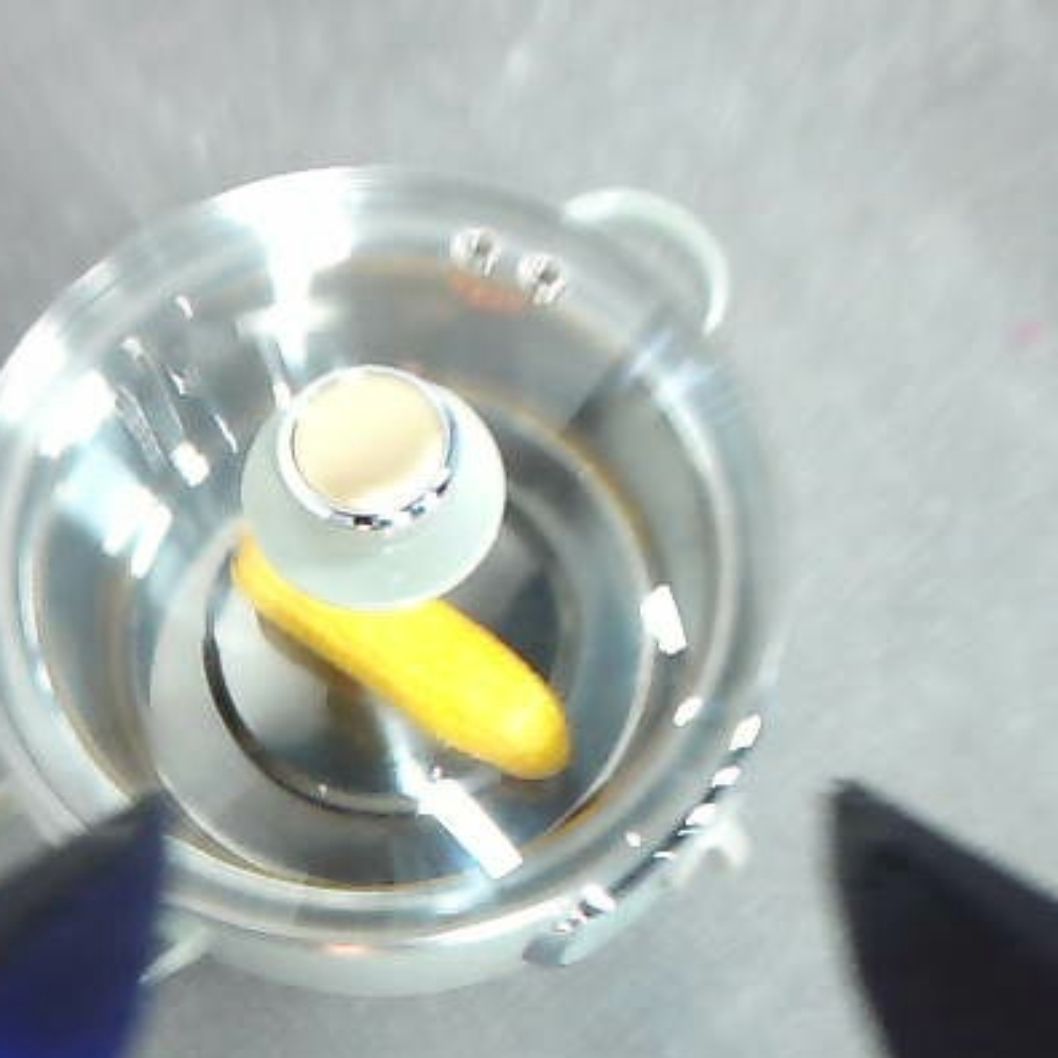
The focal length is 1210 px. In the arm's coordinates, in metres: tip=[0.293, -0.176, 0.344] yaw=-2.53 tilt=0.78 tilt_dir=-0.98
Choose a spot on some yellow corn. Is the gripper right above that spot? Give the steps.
Yellow corn: at (470, 692)
Going straight down, the gripper lands at: (482, 1032)
Offset right in the image ~ -0.005 m
Offset up in the image ~ 0.097 m
Image right, in the arm's axes = (cos(yaw), sin(yaw)) = (cos(-2.53), sin(-2.53)) = (-0.819, -0.574)
Image up, in the arm's axes = (-sin(yaw), cos(yaw)) = (0.574, -0.819)
Move = offset right * image right + offset up * image up = -0.005 * (-0.819, -0.574) + 0.097 * (0.574, -0.819) = (0.060, -0.077) m
New position = tip + move = (0.293, -0.176) + (0.060, -0.077) = (0.353, -0.253) m
Distance to move = sqrt(0.060**2 + (-0.077)**2) = 0.098 m
Lined up (within 0.02 m)? 0.098 >= 0.02, so no
